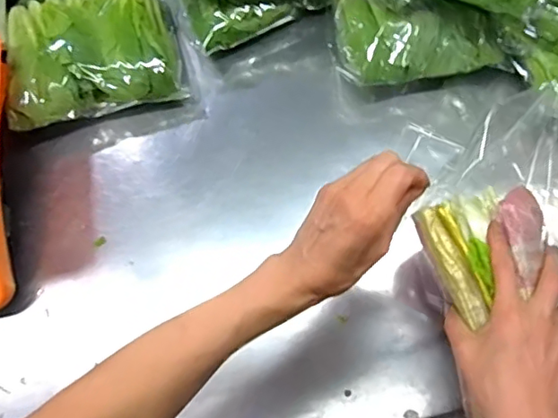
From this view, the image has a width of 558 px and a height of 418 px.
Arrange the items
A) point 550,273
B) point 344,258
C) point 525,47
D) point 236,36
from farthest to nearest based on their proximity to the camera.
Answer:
point 236,36, point 525,47, point 550,273, point 344,258

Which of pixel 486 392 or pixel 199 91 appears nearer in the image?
pixel 486 392

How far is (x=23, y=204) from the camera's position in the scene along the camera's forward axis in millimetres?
650

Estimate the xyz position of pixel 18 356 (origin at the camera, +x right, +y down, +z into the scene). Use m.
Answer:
(-0.263, 0.148, 0.593)

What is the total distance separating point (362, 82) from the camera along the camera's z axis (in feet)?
2.027

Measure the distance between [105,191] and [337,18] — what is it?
1.088 feet

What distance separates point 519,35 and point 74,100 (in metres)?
0.498

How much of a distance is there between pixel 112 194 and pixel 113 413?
0.311 meters

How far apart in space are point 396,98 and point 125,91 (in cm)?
32.0

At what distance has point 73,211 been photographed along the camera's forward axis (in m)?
0.639

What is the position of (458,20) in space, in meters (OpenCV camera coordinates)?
(0.204, -0.214, 0.616)

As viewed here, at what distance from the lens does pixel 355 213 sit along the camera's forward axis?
391 mm

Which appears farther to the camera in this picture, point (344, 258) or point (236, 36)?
point (236, 36)

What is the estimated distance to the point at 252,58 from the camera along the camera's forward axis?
70.6cm

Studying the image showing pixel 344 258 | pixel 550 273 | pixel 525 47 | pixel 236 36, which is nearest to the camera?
pixel 344 258

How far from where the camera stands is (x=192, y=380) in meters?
0.405

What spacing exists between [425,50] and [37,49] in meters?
0.436

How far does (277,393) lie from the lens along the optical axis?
0.566 m

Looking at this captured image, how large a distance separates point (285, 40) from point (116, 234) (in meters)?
0.319

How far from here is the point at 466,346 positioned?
0.432 m

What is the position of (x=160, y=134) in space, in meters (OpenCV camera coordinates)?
(-0.141, -0.090, 0.672)

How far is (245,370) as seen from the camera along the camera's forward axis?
0.573 metres
